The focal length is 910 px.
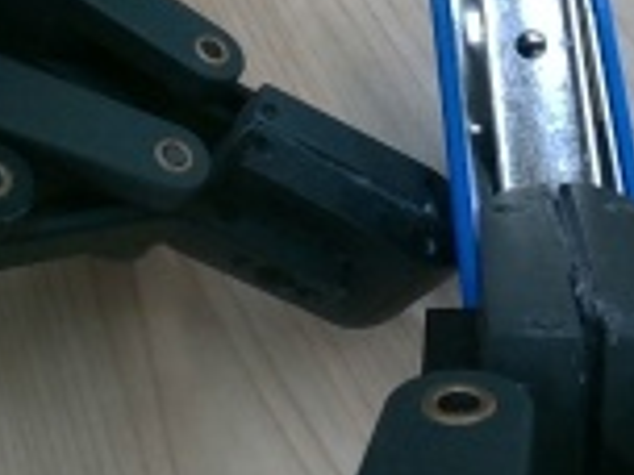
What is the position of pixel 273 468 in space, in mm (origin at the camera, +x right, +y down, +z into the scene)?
(-6, 37, 148)

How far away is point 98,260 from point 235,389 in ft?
0.119

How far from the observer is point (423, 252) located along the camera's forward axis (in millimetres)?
122

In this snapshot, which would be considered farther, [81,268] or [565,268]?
[81,268]

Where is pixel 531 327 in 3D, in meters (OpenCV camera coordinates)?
(0.018, 0.008, 0.076)

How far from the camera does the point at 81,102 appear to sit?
11.1 cm

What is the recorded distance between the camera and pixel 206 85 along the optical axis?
0.124 m

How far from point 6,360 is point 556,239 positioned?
0.358ft

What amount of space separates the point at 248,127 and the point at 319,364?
4.9cm

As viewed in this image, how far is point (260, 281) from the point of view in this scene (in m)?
0.131

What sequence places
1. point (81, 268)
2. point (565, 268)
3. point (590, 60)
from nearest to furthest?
1. point (565, 268)
2. point (590, 60)
3. point (81, 268)

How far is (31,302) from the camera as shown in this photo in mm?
169

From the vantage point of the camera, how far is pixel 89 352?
16.3 cm

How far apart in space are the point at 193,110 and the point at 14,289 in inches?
2.43

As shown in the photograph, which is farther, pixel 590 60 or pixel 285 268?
pixel 285 268

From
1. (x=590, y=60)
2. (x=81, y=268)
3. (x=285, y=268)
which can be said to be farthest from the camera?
(x=81, y=268)

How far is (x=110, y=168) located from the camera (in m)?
0.110

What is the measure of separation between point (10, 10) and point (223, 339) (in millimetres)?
63

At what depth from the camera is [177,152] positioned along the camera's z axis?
0.378ft

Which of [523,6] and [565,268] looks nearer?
[565,268]

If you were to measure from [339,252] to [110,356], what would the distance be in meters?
0.053

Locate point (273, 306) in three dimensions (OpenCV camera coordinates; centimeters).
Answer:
(-0.7, 1.2, 16.1)

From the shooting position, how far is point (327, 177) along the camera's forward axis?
12.5 centimetres
